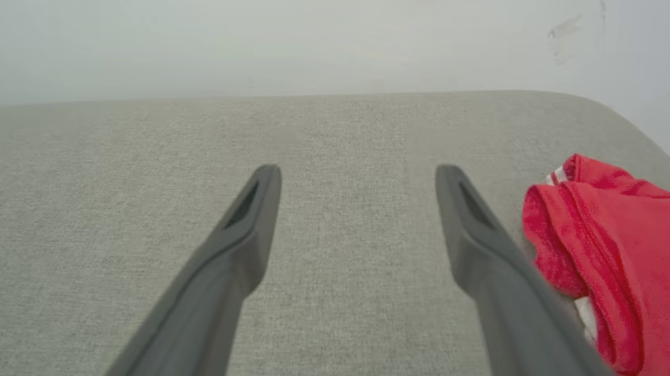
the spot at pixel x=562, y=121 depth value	37.2 centimeters
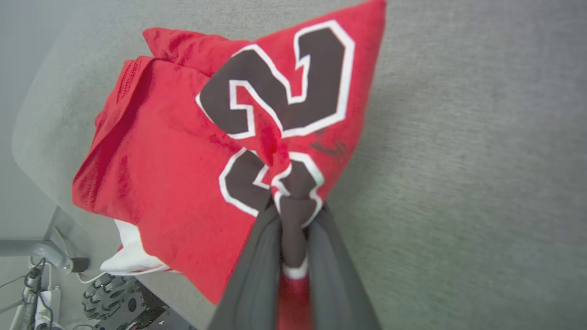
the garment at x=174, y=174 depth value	12.9 centimeters
